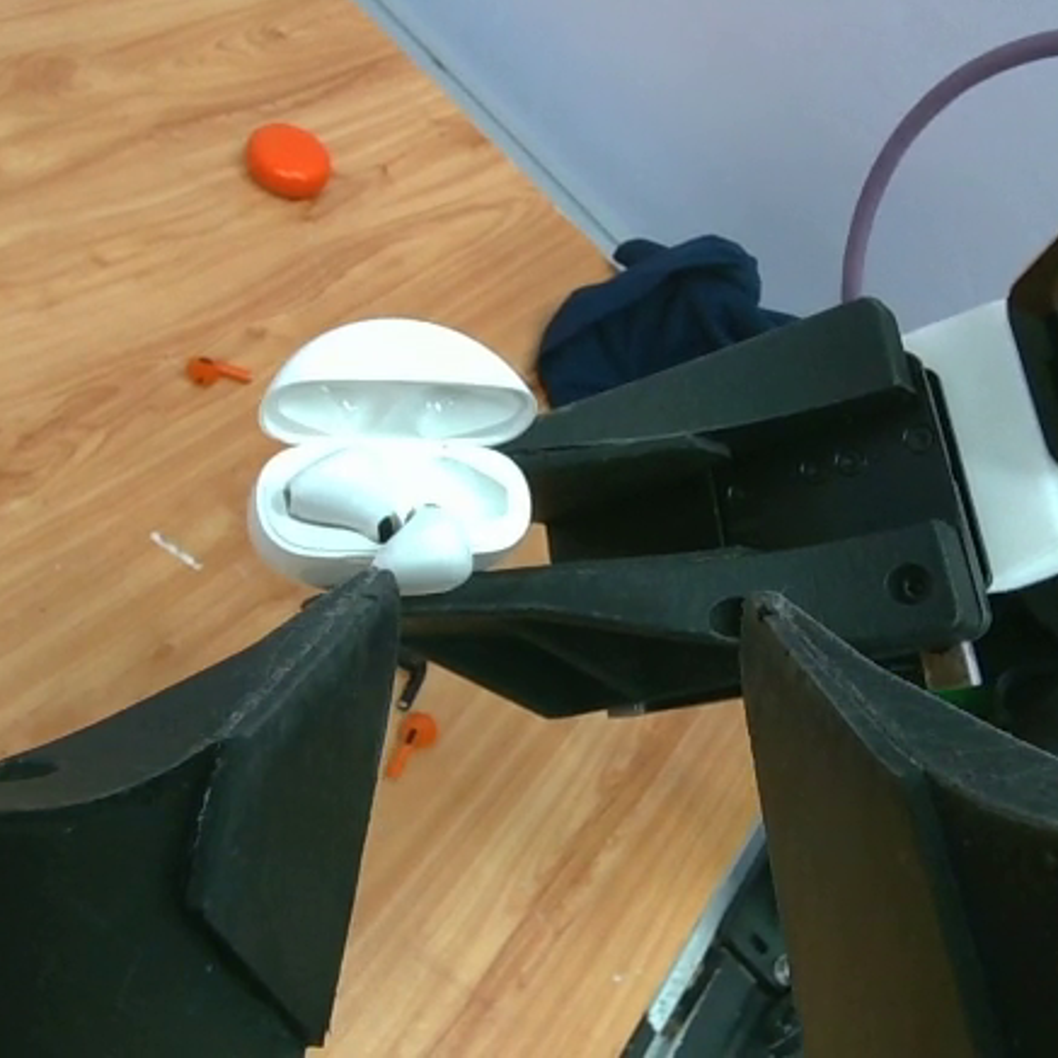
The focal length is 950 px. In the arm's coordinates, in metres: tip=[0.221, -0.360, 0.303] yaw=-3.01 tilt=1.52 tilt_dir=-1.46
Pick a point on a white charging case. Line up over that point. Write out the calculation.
White charging case: pixel (415, 393)
Going straight down, the gripper lands at: (227, 932)
Error right in the image ≈ -0.028 m (as if seen from straight overhead; perspective puts the point's pixel right of the landing spot)
Error up in the image ≈ 0.032 m
Image right, in the arm's axes = (cos(yaw), sin(yaw)) = (cos(-3.01), sin(-3.01)) = (-0.991, -0.131)
Image up, in the arm's axes = (-sin(yaw), cos(yaw)) = (0.131, -0.991)
Move = error right · image right + error up · image up = -0.028 · (-0.991, -0.131) + 0.032 · (0.131, -0.991) = (0.032, -0.028) m
New position = tip + move = (0.221, -0.360) + (0.032, -0.028) = (0.253, -0.388) m
Length of the move = √(0.032² + (-0.028)²) = 0.043 m
Lined up already (within 0.02 m)? 0.043 ≥ 0.02, so no
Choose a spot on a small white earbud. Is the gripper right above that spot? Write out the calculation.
Small white earbud: pixel (424, 555)
Going straight down, the gripper lands at: (227, 932)
Error right in the image ≈ -0.020 m (as if seen from straight overhead; perspective puts the point's pixel right of the landing spot)
Error up in the image ≈ 0.010 m
Image right, in the arm's axes = (cos(yaw), sin(yaw)) = (cos(-3.01), sin(-3.01)) = (-0.991, -0.131)
Image up, in the arm's axes = (-sin(yaw), cos(yaw)) = (0.131, -0.991)
Move = error right · image right + error up · image up = -0.020 · (-0.991, -0.131) + 0.010 · (0.131, -0.991) = (0.021, -0.007) m
New position = tip + move = (0.221, -0.360) + (0.021, -0.007) = (0.242, -0.367) m
Length of the move = √(0.021² + (-0.007)²) = 0.022 m
Lined up (within 0.02 m)? 0.022 ≥ 0.02, so no
